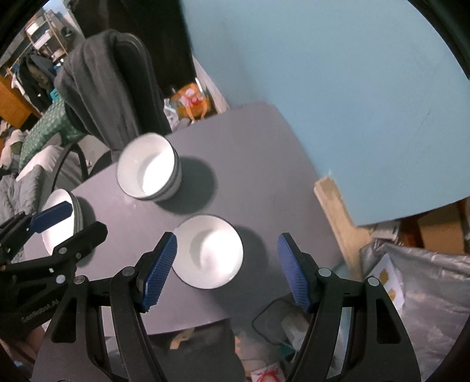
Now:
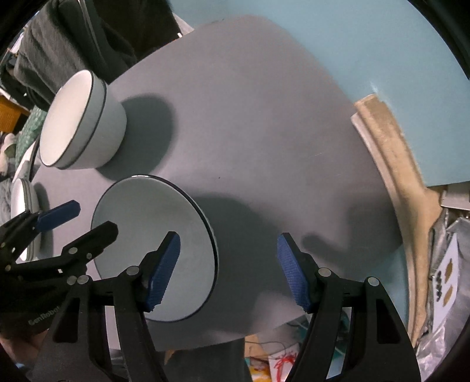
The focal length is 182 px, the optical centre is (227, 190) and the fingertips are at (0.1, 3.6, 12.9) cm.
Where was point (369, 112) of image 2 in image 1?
[322, 188]
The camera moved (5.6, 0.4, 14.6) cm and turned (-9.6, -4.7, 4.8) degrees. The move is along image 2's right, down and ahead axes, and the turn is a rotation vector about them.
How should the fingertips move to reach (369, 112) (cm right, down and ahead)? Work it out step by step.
Same point in image 1: (322, 188)
Lens distortion: too large to triangulate
Depth ≈ 11.2 cm
Right of the camera ≈ 12.5 cm
Down from the camera ≈ -6.9 cm
Offset = (right, down, depth) - fingertips = (12.5, -6.9, 11.2) - (0.1, 3.6, 12.9) = (12.4, -10.5, -1.7) cm
Between the fingers? no
